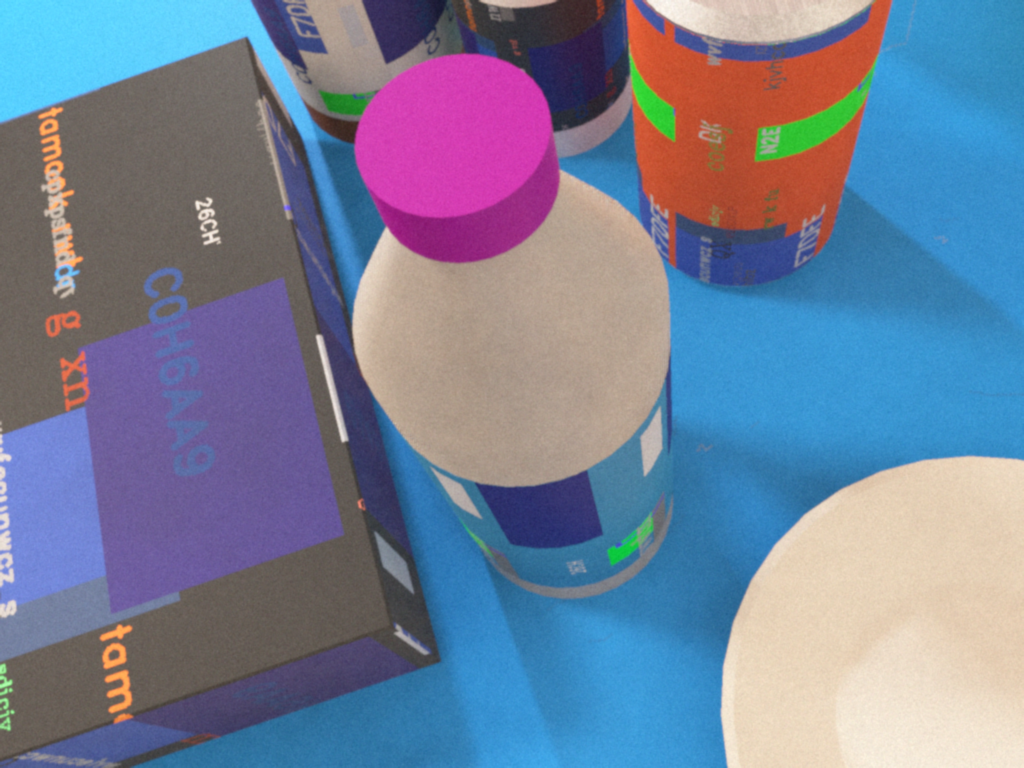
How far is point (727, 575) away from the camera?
0.299 meters

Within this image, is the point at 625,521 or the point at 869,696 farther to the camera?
the point at 869,696

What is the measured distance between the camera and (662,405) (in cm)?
21.7

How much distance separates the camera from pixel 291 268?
11.75 inches

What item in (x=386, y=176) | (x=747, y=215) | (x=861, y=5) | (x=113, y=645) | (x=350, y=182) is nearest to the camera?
(x=386, y=176)

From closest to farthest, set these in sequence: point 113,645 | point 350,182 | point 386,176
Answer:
point 386,176
point 113,645
point 350,182

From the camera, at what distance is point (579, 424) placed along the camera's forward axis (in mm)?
187

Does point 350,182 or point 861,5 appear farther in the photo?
point 350,182

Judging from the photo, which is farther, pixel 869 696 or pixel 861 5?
pixel 869 696

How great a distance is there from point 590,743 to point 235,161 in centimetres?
20.6

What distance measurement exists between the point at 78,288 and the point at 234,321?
0.054m

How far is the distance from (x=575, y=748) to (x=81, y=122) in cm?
25.3

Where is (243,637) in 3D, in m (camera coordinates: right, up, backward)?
(-0.068, -0.064, -0.255)

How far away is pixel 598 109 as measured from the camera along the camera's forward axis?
0.352m

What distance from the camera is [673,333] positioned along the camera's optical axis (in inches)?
13.13

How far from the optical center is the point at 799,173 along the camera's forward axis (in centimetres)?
27.8

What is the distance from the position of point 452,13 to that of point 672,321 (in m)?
0.136

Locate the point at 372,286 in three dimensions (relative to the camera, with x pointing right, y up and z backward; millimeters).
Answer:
(-26, 18, -189)

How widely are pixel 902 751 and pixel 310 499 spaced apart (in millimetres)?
171

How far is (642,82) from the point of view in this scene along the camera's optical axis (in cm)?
27.0

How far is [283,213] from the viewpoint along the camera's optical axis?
30.7 cm

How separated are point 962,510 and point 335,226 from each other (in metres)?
0.230

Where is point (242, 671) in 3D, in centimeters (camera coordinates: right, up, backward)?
(-6.7, -7.1, -25.2)
